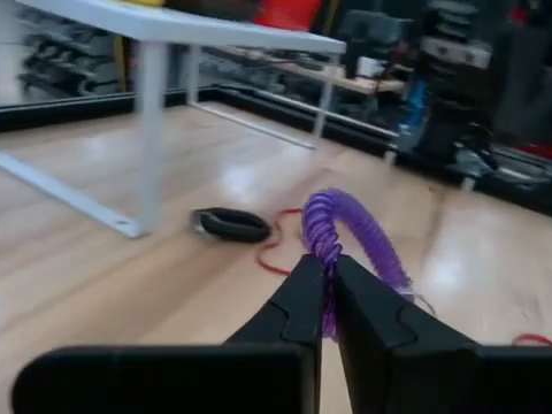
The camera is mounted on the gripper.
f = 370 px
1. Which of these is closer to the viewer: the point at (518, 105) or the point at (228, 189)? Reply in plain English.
The nearer one is the point at (518, 105).
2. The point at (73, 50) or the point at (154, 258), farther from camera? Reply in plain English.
It's the point at (73, 50).
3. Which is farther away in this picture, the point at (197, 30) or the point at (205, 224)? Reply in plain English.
The point at (205, 224) is further.
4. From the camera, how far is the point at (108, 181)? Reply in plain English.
Somewhere near 31.7 centimeters.
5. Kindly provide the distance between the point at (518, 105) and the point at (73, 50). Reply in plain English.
That's roughly 301.2 centimeters.
